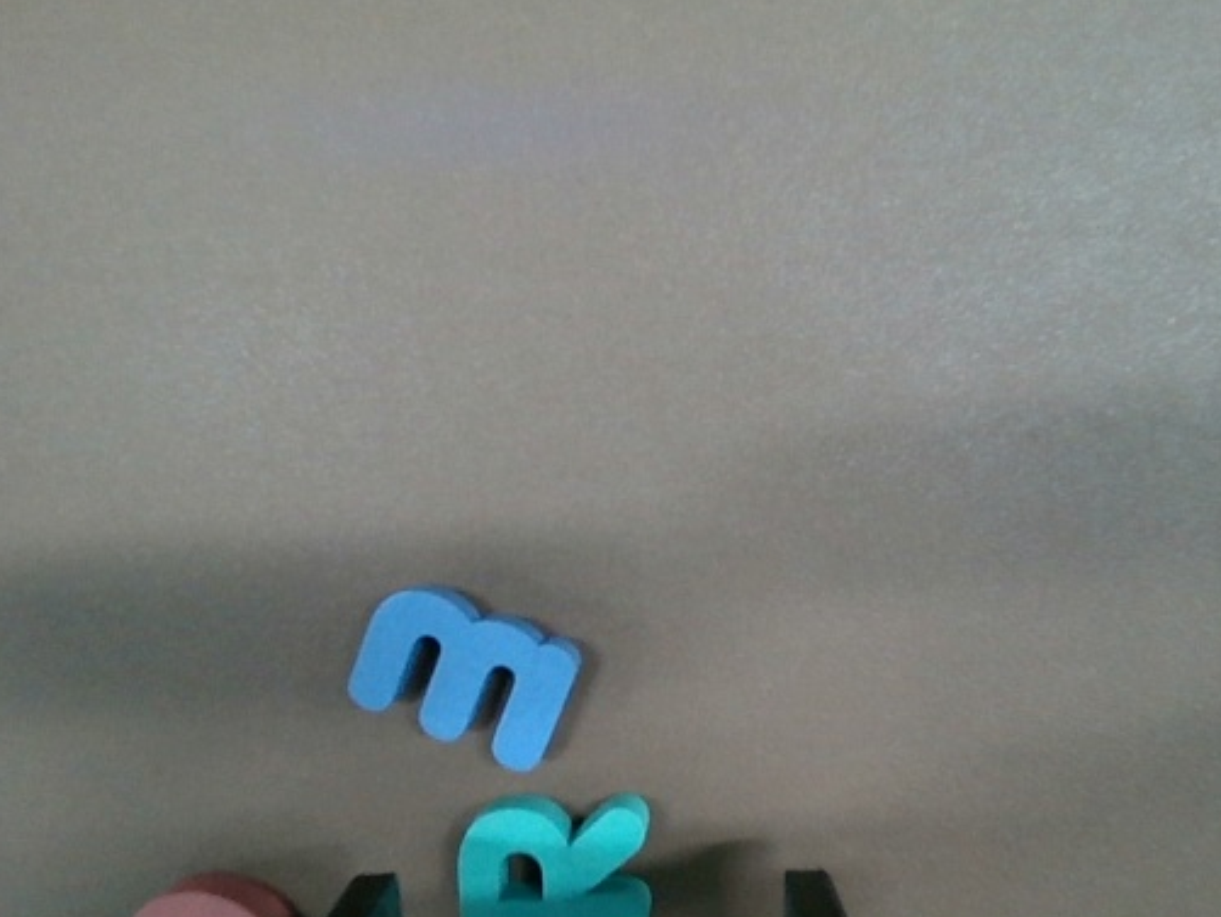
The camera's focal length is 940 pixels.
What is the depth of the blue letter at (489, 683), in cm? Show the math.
Actual span ≈ 3.6 cm
Edge pixels: (368, 633), (561, 713)
Span in the image = √((561 - 368)² + (713 - 633)²) = 209 px
Distance = focal length · actual span / span in the image = 940 · 3.6 / 209 = 16.2 cm
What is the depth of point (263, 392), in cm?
16.4
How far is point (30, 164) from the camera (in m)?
0.16
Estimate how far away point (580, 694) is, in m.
0.17
